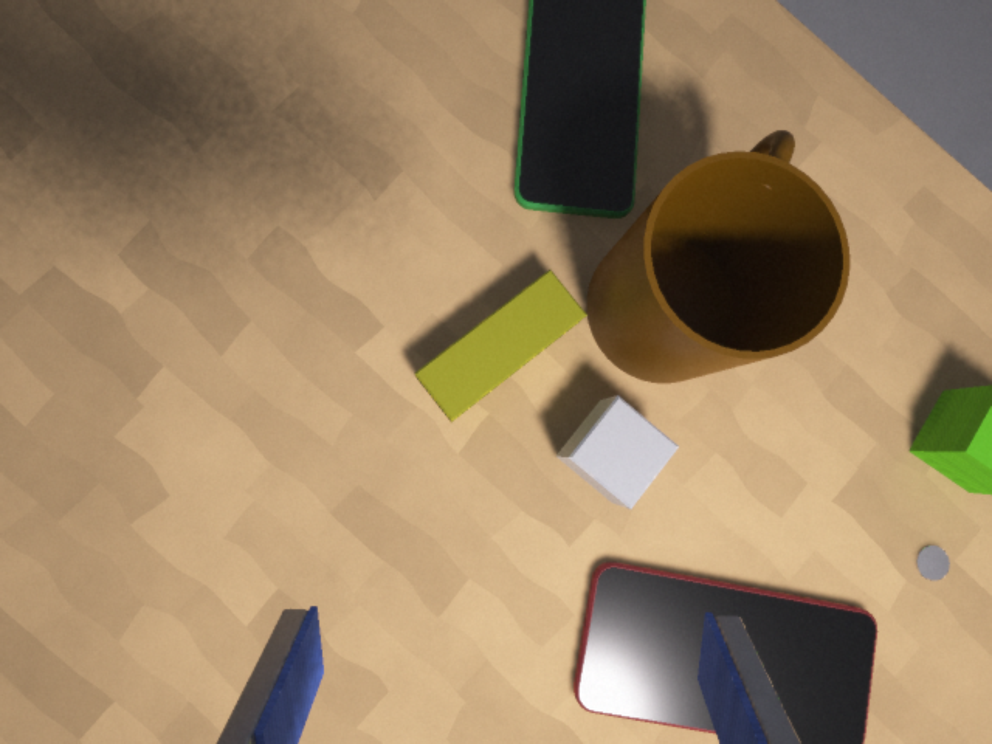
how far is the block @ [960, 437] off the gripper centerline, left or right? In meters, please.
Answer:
I'd say 0.234 m right.
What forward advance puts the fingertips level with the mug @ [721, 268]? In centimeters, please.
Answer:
27.5 cm or so.
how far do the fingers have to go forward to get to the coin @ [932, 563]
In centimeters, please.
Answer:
About 22.0 cm.
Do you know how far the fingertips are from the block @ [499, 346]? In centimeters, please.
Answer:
It measures 22.4 cm.
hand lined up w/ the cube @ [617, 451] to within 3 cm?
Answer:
No.
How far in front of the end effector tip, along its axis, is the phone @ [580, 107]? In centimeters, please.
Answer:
Approximately 30.2 cm.
